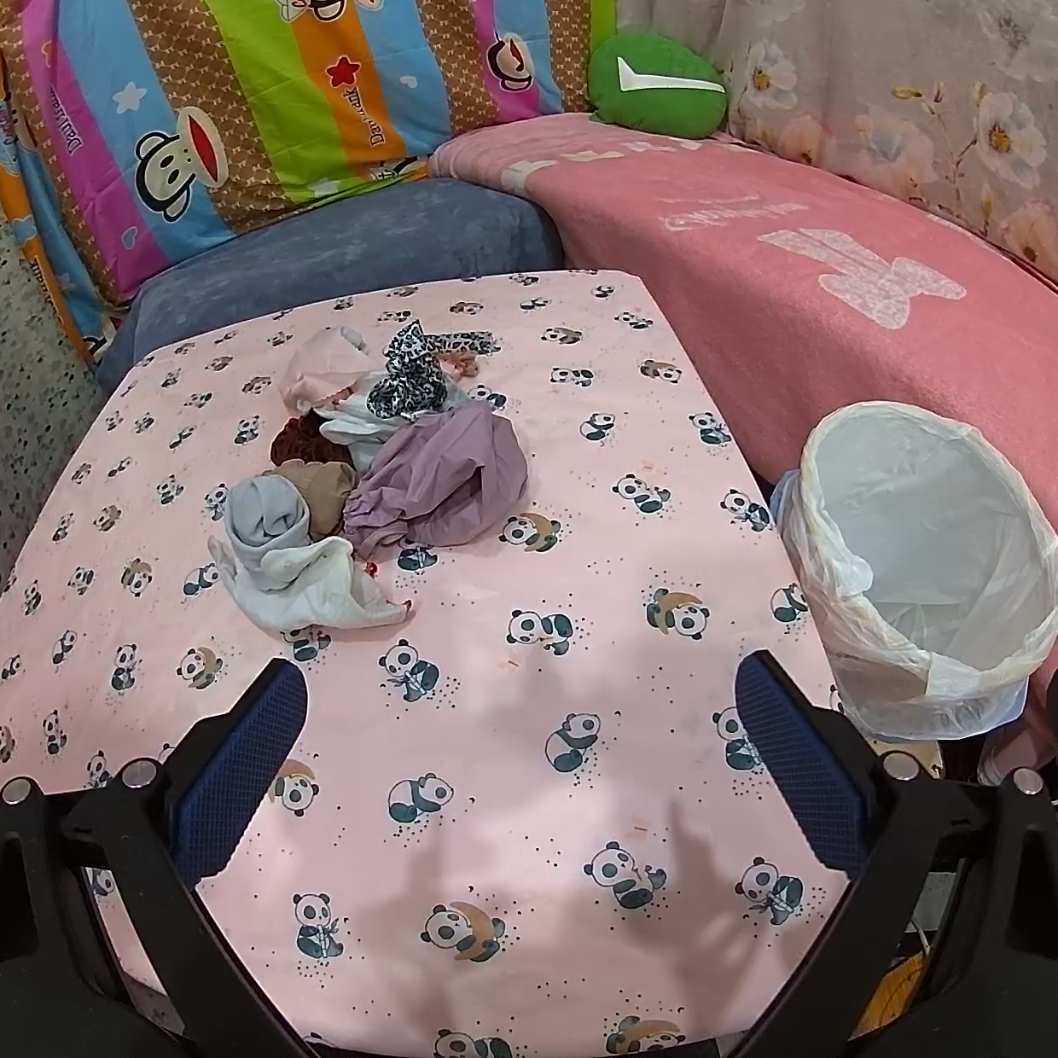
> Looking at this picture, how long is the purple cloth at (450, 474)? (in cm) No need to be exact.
11 cm.
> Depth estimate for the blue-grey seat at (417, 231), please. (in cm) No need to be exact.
74 cm.
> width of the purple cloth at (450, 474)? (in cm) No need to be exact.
8 cm.
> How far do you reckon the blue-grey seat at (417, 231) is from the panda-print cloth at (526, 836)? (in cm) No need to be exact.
81 cm.
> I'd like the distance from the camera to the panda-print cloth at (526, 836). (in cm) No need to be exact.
20 cm.
